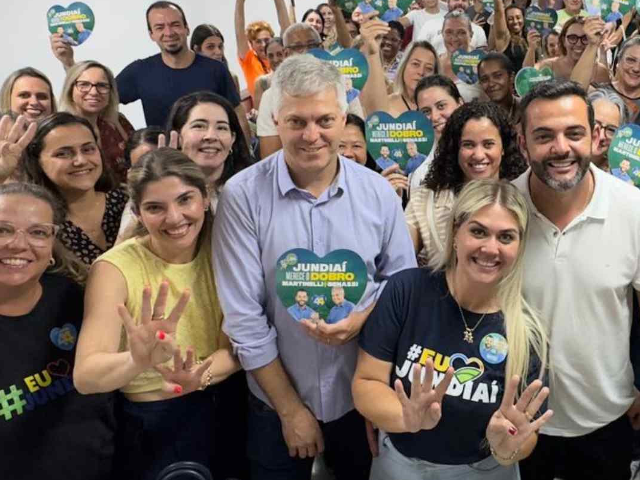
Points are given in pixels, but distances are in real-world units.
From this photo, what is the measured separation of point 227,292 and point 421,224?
854 mm

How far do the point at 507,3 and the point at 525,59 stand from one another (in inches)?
55.5

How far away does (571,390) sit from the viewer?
1823 mm

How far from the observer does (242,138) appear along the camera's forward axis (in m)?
2.45

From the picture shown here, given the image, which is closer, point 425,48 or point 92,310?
point 92,310

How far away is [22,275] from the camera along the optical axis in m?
1.52

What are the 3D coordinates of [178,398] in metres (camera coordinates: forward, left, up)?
(1.76, 0.38, -0.43)

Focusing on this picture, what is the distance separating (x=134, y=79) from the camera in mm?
3807

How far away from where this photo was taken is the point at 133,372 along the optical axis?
1.46 metres

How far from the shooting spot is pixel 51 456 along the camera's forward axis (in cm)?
157

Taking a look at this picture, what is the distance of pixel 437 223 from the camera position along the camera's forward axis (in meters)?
2.25

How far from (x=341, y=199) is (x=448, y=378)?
579mm

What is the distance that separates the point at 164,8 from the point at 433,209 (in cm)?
224

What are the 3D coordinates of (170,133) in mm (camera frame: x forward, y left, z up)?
(2351, 540, 385)

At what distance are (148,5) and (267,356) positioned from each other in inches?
208

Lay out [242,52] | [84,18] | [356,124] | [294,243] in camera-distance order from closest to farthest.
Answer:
[294,243]
[356,124]
[84,18]
[242,52]

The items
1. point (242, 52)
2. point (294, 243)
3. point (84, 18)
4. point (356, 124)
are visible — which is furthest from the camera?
point (242, 52)

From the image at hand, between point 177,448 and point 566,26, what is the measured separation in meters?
3.67

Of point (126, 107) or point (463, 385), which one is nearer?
point (463, 385)

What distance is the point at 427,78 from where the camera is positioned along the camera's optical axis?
3045 millimetres

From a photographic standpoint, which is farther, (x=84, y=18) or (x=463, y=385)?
(x=84, y=18)

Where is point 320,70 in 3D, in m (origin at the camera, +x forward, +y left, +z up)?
(1.67, 0.00, 0.43)

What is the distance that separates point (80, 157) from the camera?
216 cm
